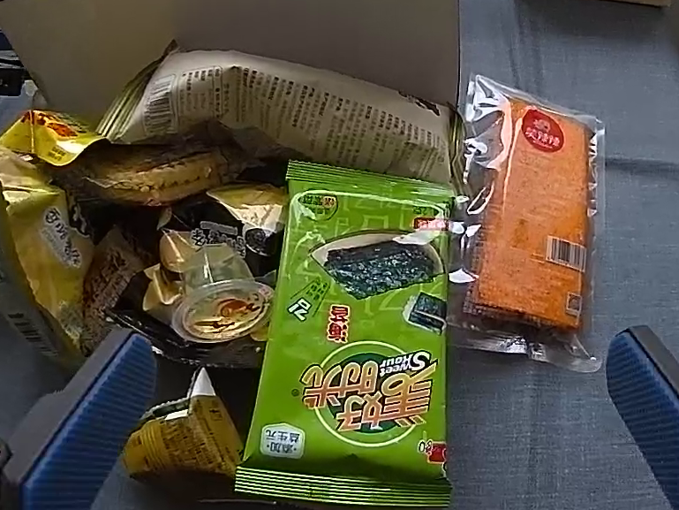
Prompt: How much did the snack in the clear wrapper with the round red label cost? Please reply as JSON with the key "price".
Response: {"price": "can't tell from the photo"}

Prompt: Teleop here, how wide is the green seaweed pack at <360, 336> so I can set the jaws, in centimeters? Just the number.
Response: 7.0

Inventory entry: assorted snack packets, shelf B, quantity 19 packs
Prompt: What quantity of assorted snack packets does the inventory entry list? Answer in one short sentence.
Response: The entry lists 19 packs.

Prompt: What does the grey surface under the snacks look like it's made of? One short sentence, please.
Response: It seems to be made of woven fabric.

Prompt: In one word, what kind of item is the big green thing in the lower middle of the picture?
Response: Packet

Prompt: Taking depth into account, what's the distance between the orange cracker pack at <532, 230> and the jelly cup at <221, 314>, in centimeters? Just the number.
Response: 14.8

